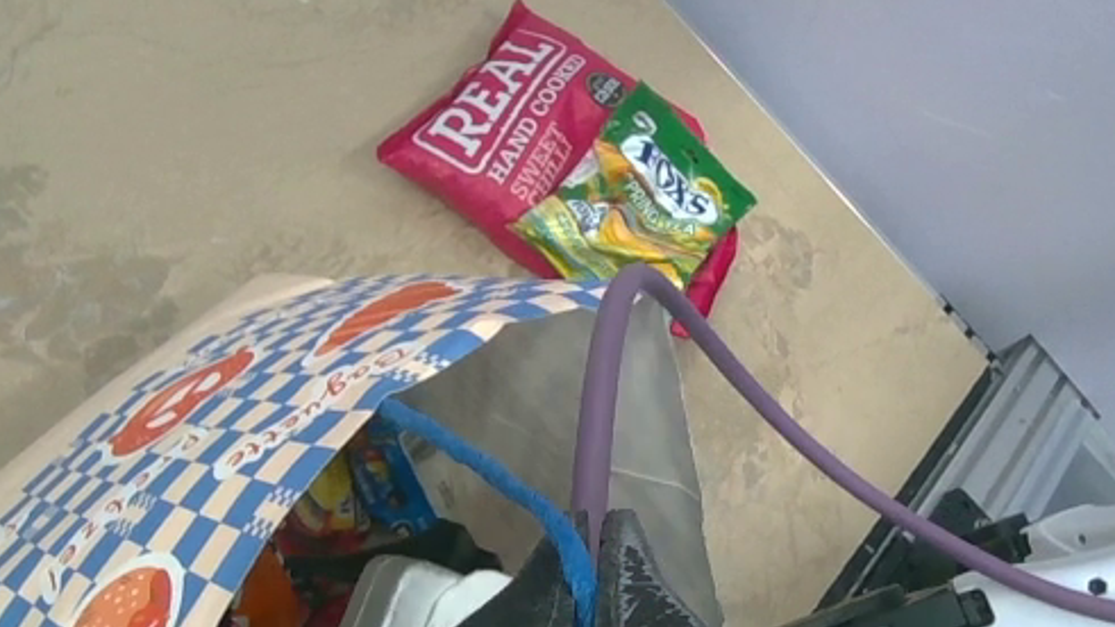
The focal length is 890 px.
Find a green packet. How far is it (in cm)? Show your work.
Position in the image: (648, 196)
Edges: (582, 160), (698, 263)
Span in the image = sqrt((698 - 582)**2 + (263 - 160)**2) = 155 px
Actual span ~ 10.7 cm
Depth = focal length * actual span / span in the image = 890 * 10.7 / 155 = 61.4 cm
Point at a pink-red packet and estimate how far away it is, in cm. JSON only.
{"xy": [496, 144], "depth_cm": 57.9}
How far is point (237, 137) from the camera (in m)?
0.559
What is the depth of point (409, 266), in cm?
57.6
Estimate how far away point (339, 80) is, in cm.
60.7
